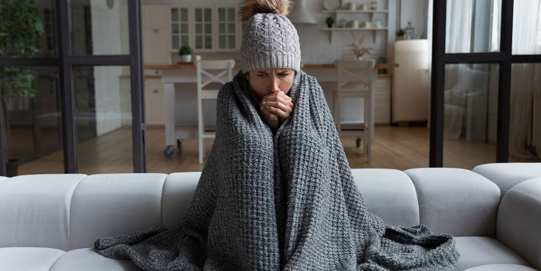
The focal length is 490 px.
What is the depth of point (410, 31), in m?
7.51
